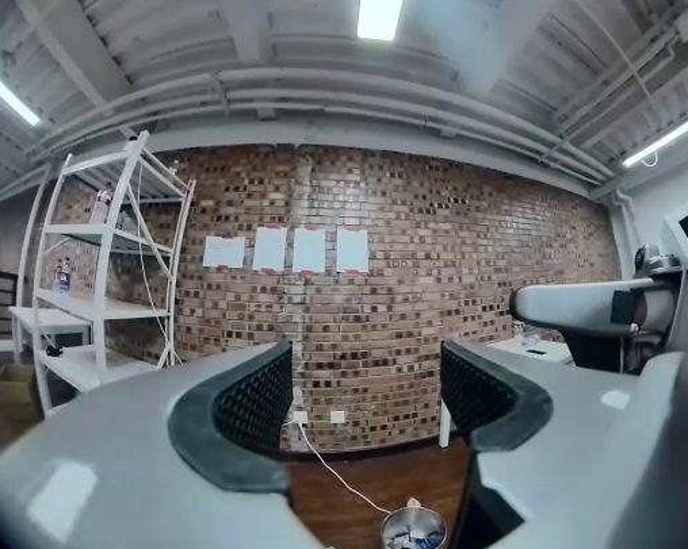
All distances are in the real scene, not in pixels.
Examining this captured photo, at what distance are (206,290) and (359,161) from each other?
58.05 inches

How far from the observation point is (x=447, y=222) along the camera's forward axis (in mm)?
1465

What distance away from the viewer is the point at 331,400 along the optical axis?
4.189 feet

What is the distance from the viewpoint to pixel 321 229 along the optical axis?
139.4cm

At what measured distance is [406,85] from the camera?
101.0cm

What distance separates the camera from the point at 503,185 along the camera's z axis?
61.40 inches

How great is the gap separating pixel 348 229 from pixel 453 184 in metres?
1.021

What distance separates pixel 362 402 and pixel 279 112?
2399 millimetres

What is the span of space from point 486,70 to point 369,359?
2216mm

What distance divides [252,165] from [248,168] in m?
0.038

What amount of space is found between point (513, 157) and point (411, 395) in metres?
2.615

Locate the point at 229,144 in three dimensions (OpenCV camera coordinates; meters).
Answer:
(-0.995, -1.056, 1.418)

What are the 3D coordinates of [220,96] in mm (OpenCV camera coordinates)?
(-964, -1257, 1070)

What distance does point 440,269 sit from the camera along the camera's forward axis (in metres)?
1.419

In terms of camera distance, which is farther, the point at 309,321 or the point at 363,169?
the point at 363,169

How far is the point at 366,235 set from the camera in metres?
1.409

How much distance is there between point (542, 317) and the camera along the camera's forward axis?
0.321 ft

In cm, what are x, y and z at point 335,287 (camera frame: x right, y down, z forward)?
(-5.8, 8.5, 135.8)

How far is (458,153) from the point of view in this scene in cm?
155.2
